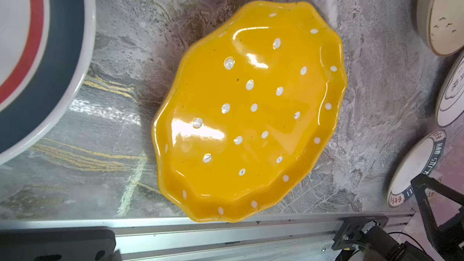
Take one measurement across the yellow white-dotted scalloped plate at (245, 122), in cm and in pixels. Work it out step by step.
Physical size: about 18.8 cm
Edges: (163, 194), (331, 29)
Size in the image = sqrt((331 - 163)^2 + (194 - 29)^2) = 235 px
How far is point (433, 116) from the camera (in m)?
0.48
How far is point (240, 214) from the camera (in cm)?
25.9
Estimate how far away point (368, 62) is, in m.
0.30
